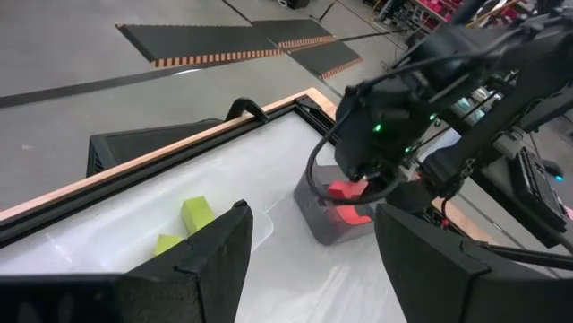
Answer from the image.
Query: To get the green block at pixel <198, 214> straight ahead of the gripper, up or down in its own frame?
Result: down
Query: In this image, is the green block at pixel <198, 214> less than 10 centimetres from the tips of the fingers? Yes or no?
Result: no
